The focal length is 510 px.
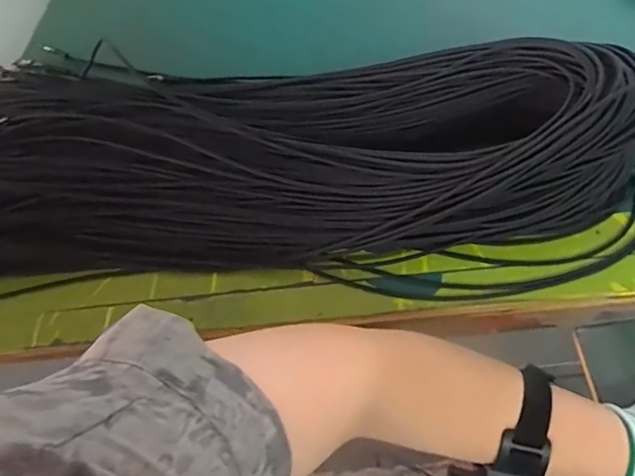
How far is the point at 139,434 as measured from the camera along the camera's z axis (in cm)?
23.2

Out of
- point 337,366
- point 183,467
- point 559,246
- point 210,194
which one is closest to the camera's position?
point 183,467

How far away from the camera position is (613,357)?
0.435m

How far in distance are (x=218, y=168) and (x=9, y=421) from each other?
13.45 inches

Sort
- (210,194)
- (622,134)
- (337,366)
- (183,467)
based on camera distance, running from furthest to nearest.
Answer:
(210,194) > (622,134) > (337,366) > (183,467)

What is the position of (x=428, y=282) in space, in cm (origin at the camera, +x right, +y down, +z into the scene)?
(10.7, 4.0, 48.2)

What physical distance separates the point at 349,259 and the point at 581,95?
0.257 metres

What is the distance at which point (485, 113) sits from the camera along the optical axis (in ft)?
1.636

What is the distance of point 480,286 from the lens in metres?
0.473

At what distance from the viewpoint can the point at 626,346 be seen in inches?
17.20

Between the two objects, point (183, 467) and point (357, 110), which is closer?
point (183, 467)

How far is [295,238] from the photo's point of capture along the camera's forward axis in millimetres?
502

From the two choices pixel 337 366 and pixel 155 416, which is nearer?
pixel 155 416

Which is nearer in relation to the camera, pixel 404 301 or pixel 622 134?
pixel 622 134

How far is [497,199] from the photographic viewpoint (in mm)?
437

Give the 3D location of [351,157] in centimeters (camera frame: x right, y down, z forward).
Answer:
(3.6, -8.1, 49.9)

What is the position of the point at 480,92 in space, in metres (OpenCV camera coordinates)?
(0.168, -0.149, 0.492)

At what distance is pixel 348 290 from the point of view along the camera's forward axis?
49.8 cm

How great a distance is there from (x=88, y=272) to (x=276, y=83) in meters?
0.274

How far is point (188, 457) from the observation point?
0.796 ft

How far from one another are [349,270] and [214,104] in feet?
0.805

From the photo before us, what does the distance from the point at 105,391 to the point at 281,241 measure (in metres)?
0.278

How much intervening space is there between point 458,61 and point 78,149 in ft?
1.320
